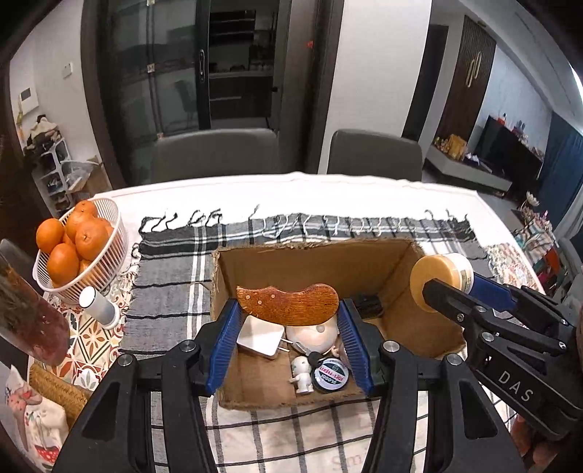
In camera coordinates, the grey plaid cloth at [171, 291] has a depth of 332 mm.
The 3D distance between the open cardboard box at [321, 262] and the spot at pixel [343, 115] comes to 1310 mm.
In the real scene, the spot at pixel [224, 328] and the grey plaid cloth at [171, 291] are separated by 297 mm, point to point.
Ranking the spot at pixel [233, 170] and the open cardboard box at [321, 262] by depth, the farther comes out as the spot at pixel [233, 170].
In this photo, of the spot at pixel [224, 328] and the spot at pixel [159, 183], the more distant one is the spot at pixel [159, 183].
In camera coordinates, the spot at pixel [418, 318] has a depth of 237 mm.
